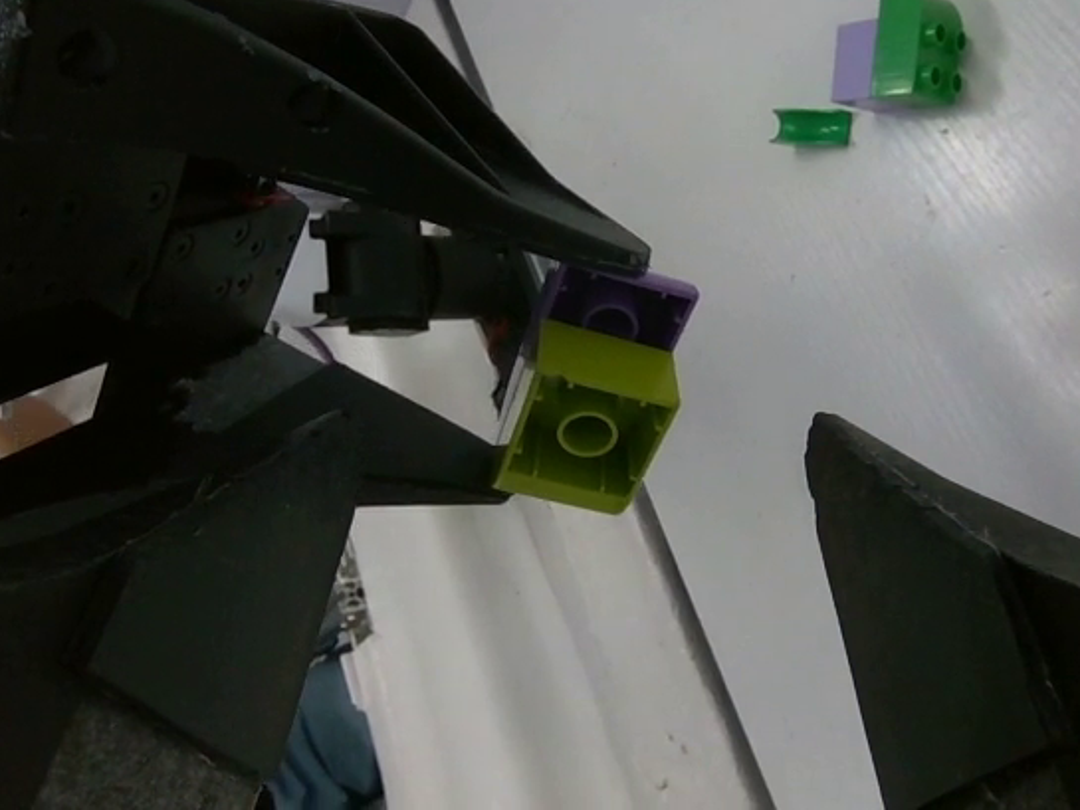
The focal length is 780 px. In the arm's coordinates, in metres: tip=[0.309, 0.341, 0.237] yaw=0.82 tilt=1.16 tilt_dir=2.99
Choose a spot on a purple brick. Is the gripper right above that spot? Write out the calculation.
Purple brick: pixel (627, 305)
Where the gripper would land: (680, 417)
Gap right in the picture ≈ -0.014 m
Gap up in the picture ≈ 0.024 m
Picture right, in the arm's axes = (cos(yaw), sin(yaw)) = (cos(0.82), sin(0.82)) = (0.682, 0.731)
Picture up, in the arm's axes = (-sin(yaw), cos(yaw)) = (-0.731, 0.682)
Move = gap right * picture right + gap up * picture up = -0.014 * (0.682, 0.731) + 0.024 * (-0.731, 0.682) = (-0.027, 0.006) m
Goal = tip + move = (0.309, 0.341) + (-0.027, 0.006) = (0.282, 0.347) m
Length of the move = sqrt((-0.027)^2 + 0.006^2) = 0.028 m
Lined up (within 0.02 m)? 0.028 >= 0.02, so no
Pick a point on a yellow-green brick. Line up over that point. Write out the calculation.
Yellow-green brick: pixel (591, 418)
Where the gripper would land: (680, 417)
Gap right in the picture ≈ -0.023 m
Gap up in the picture ≈ -0.002 m
Picture right, in the arm's axes = (cos(yaw), sin(yaw)) = (cos(0.82), sin(0.82)) = (0.682, 0.731)
Picture up, in the arm's axes = (-sin(yaw), cos(yaw)) = (-0.731, 0.682)
Move = gap right * picture right + gap up * picture up = -0.023 * (0.682, 0.731) + (-0.002) * (-0.731, 0.682) = (-0.014, -0.018) m
Goal = tip + move = (0.309, 0.341) + (-0.014, -0.018) = (0.295, 0.323) m
Length of the move = sqrt((-0.014)^2 + (-0.018)^2) = 0.023 m
Lined up before the move (within 0.02 m)? 0.023 >= 0.02, so no
